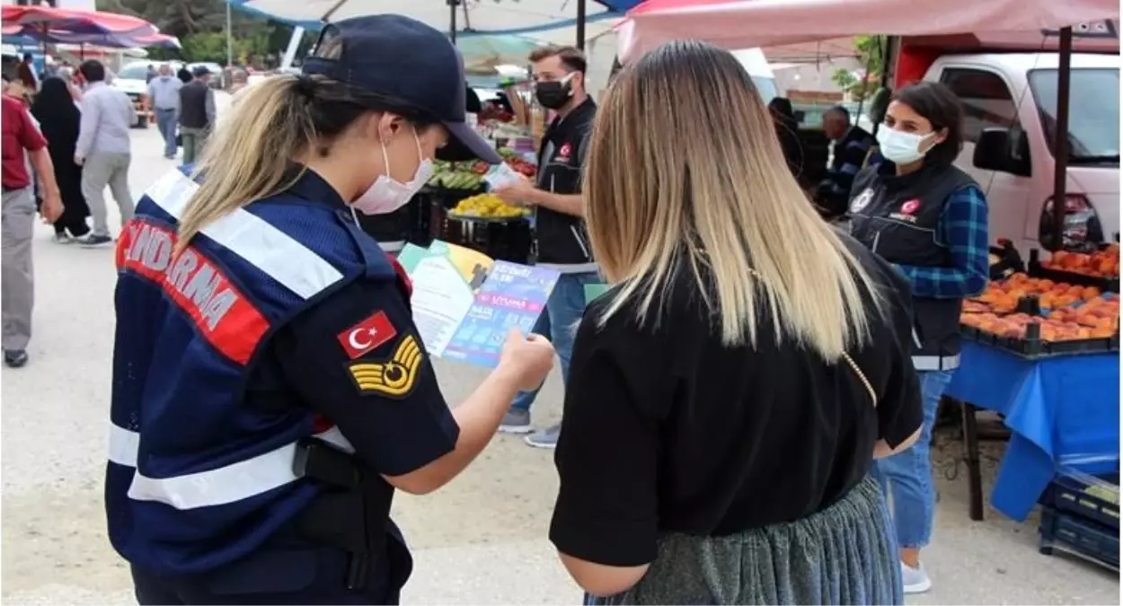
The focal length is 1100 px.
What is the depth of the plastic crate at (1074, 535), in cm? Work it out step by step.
Endpoints: (1039, 528), (1119, 549)
Real size ≈ 31.0 cm
Apparent size = √((1119 − 1039)² + (549 − 528)²) = 83 px
Depth = focal length × real size / apparent size = 1100 × 31.0 / 83 = 410.8 cm
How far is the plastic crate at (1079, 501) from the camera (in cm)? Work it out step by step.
Endpoints: (1040, 501), (1119, 501)
Real size ≈ 29.3 cm
Apparent size = 1119 − 1040 = 79 px
Depth = focal length × real size / apparent size = 1100 × 29.3 / 79 = 408.0 cm
